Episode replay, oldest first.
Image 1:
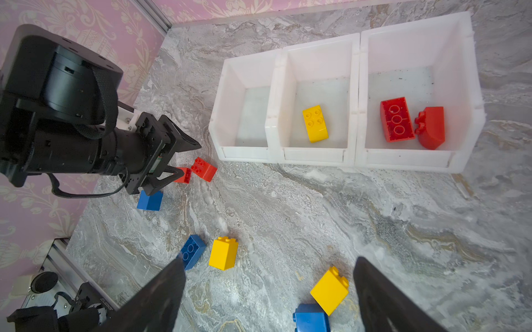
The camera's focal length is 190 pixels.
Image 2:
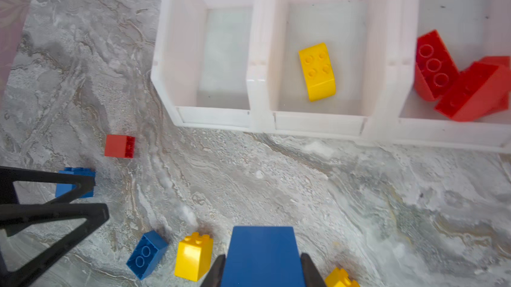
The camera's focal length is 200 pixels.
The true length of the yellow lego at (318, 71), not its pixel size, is 2.4 inches.
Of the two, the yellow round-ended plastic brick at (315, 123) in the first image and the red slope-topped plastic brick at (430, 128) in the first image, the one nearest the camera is the red slope-topped plastic brick.
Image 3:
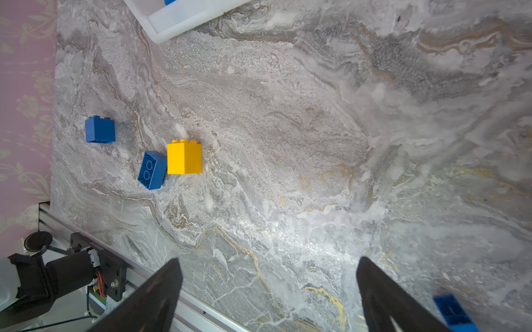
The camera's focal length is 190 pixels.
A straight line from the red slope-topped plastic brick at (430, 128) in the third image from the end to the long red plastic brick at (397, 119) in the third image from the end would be 1.7 inches long.
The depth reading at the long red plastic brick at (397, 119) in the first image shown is 11.1 inches.
